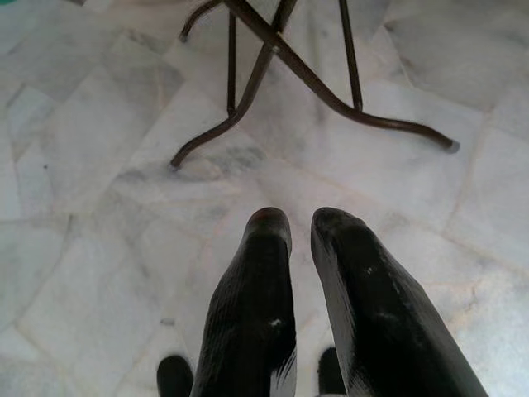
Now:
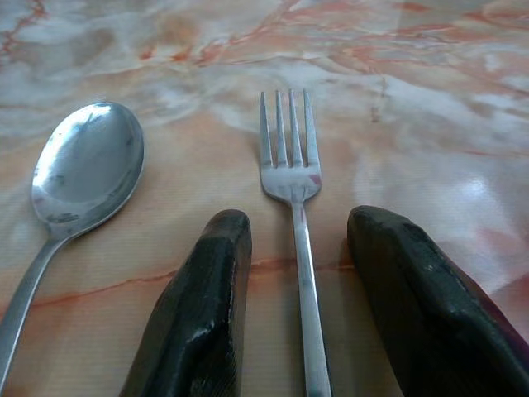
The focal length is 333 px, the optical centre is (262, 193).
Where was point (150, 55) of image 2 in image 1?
out of view
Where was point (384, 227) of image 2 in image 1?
on the gripper
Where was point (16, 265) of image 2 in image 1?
out of view
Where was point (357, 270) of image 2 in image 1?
on the gripper
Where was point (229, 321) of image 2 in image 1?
on the gripper
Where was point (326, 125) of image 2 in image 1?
out of view
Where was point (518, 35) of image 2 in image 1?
out of view
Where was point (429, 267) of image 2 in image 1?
on the gripper
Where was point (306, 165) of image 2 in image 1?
out of view
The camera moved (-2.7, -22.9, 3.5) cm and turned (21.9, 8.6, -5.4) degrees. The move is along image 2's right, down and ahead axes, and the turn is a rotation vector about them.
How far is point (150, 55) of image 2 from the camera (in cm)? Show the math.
In image 1: out of view, so can't triangulate
Depth ≈ 20.9 cm
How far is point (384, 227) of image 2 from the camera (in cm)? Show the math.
In image 1: it moves with the camera, so can't triangulate
Depth ≈ 8.6 cm
